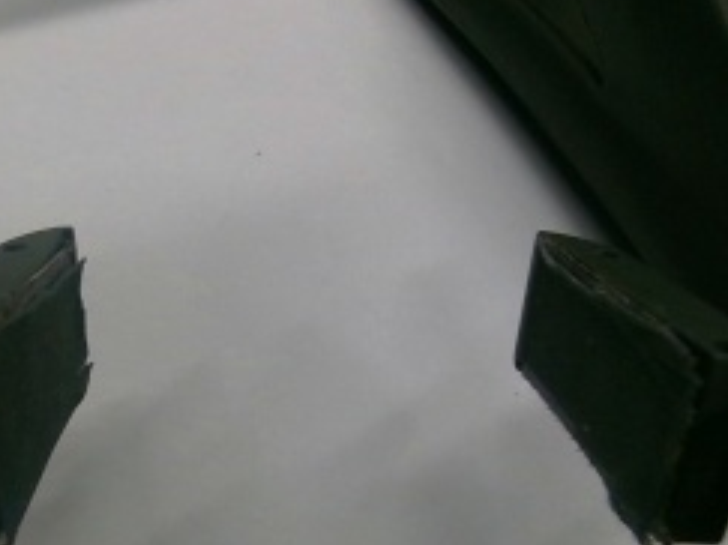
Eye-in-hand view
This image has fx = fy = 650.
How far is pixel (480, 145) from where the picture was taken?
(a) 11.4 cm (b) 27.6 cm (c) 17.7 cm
c
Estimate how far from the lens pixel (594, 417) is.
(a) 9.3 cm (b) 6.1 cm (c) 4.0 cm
a
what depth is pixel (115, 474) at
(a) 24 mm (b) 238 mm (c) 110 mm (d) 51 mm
c
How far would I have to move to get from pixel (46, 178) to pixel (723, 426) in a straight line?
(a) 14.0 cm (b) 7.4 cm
a
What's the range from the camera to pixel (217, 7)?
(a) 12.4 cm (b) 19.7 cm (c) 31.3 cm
b
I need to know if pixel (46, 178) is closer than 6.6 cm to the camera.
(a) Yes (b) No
b
